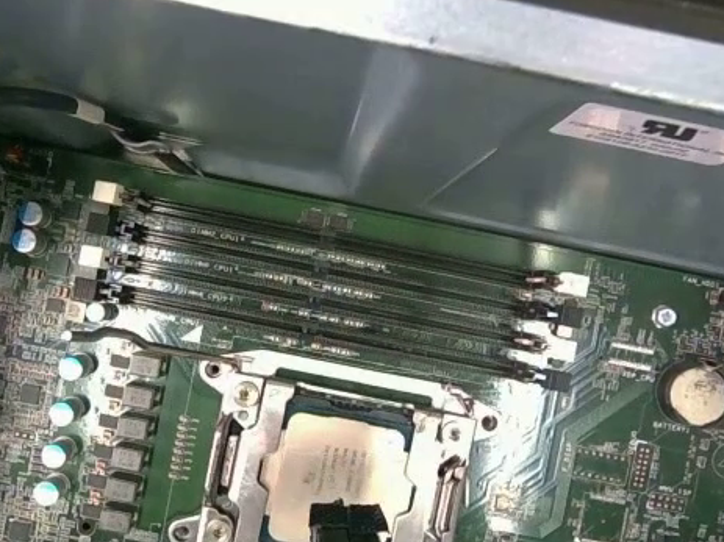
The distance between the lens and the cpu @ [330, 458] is 0.200 metres.
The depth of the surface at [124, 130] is 0.177 metres.
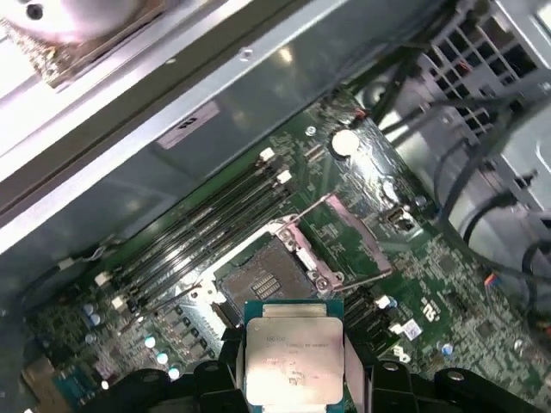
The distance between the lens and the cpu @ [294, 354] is 0.144 metres.
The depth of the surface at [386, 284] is 0.263 metres.
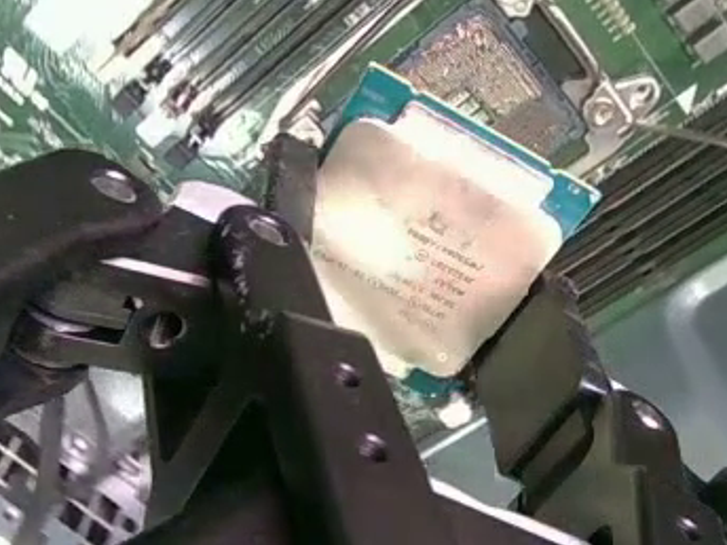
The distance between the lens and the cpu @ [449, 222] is 0.141 metres.
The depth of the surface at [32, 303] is 0.097 metres.
